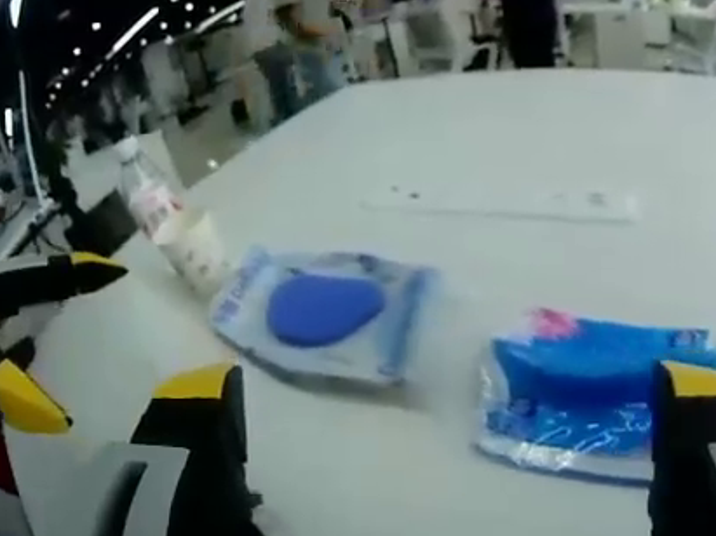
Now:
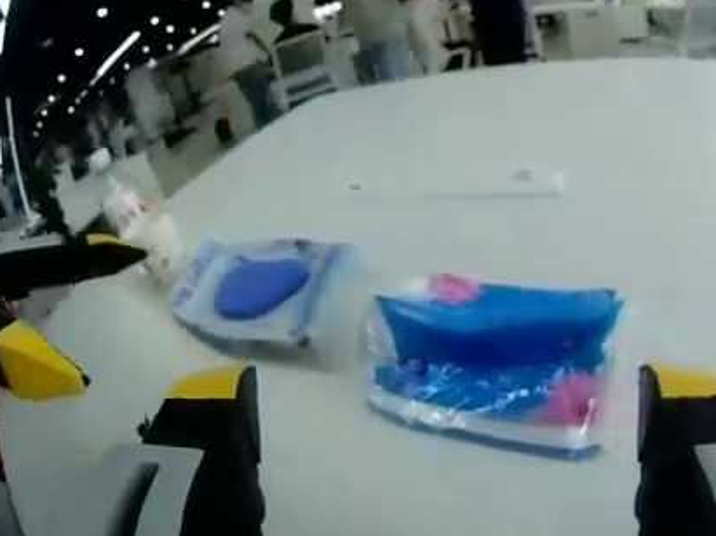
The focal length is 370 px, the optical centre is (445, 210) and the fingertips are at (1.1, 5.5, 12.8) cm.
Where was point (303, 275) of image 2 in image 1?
[380, 301]
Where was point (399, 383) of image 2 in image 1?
[508, 425]
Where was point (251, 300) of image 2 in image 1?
[318, 325]
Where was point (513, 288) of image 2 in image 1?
[608, 324]
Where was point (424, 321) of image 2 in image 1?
[535, 363]
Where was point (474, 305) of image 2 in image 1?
[573, 342]
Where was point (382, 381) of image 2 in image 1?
[493, 425]
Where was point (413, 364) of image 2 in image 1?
[521, 405]
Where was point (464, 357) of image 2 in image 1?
[577, 400]
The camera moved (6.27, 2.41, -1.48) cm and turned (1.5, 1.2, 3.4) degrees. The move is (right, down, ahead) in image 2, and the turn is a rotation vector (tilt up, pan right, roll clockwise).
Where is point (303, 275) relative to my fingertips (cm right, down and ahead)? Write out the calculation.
Same point in image 1: (380, 301)
Lens distortion: too large to triangulate
Estimated depth ≈ 27.9 cm
Right of the camera ≈ -11.3 cm
Down from the camera ≈ 5.3 cm
Offset = (right, down, depth) − fingertips = (-11.3, 5.3, 27.9) − (1.1, 5.5, 12.8) = (-12.4, -0.2, 15.1) cm
Would closing now pinch that exact spot? no
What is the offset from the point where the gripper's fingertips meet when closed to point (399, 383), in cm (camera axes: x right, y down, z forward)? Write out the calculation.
Same point in image 1: (508, 425)
Lens distortion: too large to triangulate
Estimated depth ≈ 18.5 cm
Right of the camera ≈ -2.5 cm
Down from the camera ≈ 9.5 cm
Offset = (right, down, depth) − fingertips = (-2.5, 9.5, 18.5) − (1.1, 5.5, 12.8) = (-3.6, 4.0, 5.7) cm
Would closing now pinch that exact spot? no
